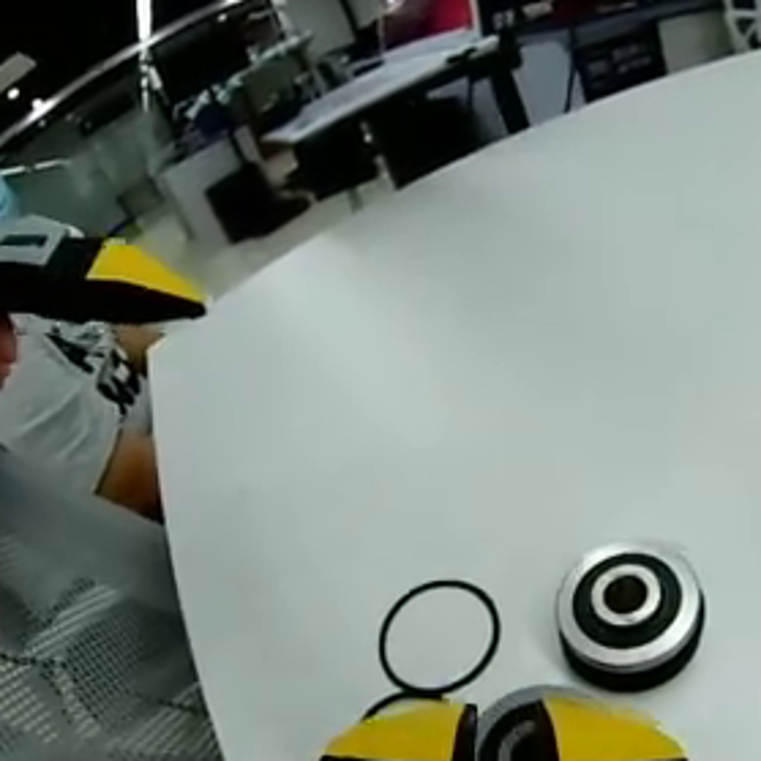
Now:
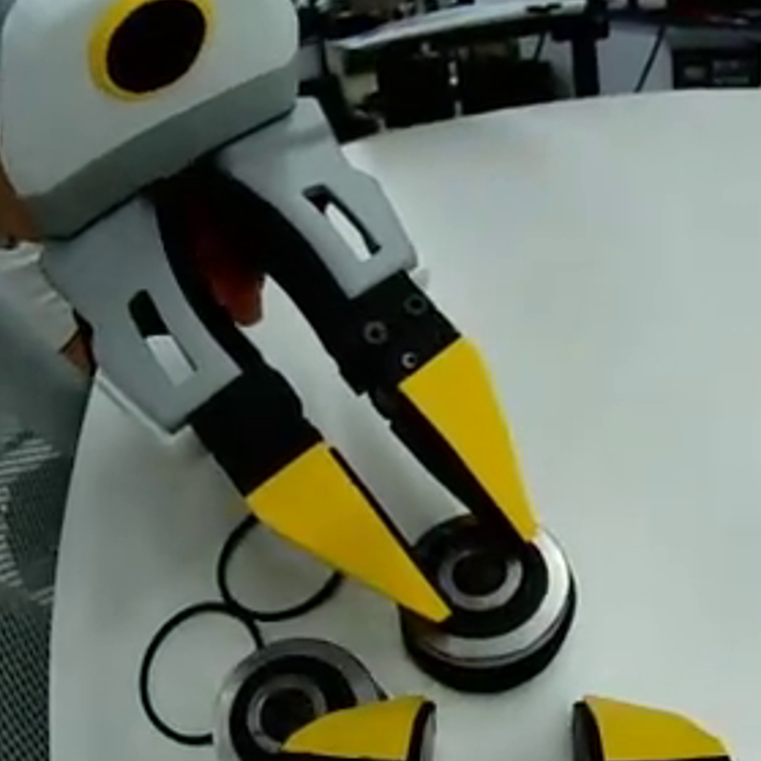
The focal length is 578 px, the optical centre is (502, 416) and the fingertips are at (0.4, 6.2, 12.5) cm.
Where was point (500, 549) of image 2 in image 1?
[636, 570]
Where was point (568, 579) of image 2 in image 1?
[696, 584]
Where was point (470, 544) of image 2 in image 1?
[612, 570]
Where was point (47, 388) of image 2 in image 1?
[107, 537]
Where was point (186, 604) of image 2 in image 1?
[364, 702]
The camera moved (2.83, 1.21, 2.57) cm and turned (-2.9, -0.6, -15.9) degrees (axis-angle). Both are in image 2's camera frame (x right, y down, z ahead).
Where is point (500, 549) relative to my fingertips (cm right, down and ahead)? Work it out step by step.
Same point in image 1: (636, 570)
Lens distortion: small
With the camera's turn undone = (636, 570) rotated by (2.9, 0.6, 15.9) degrees = (598, 571)
Parallax in x = 598 - 500 = 98 px
Pixels from centre = 598 - 502 = 96 px
Depth = (focal length · move right - pixels from centre · move ahead) / parallax = (578 · 2.83 - 96 · 2.57) / 98 = (1635.74 - 246.72) / 98 = 1389.02 / 98 = 14.2 cm
Right of the camera = (x - centre x) · depth / focal length = (500 - 502) · 14.2 / 578 = 0.0 cm
Down from the camera = (y - centre y) · depth / focal length = (549 - 416) · 14.2 / 578 = 3.3 cm
Offset = (right, down, depth) - fingertips = (0.0, 3.3, 14.2) - (0.4, 6.2, 12.5) = (-0.4, -2.9, 1.7) cm
Would the fingertips close on that exact spot? no
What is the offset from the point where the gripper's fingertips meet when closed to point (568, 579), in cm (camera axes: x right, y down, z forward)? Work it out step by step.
Same point in image 1: (696, 584)
Lens distortion: too large to triangulate
Depth ≈ 13.4 cm
Right of the camera = (x - centre x) · depth / focal length = (568 - 502) · 13.4 / 578 = 1.5 cm
Down from the camera = (y - centre y) · depth / focal length = (579 - 416) · 13.4 / 578 = 3.8 cm
Offset = (right, down, depth) - fingertips = (1.5, 3.8, 13.4) - (0.4, 6.2, 12.5) = (1.1, -2.4, 0.9) cm
Would the fingertips close on that exact spot? no
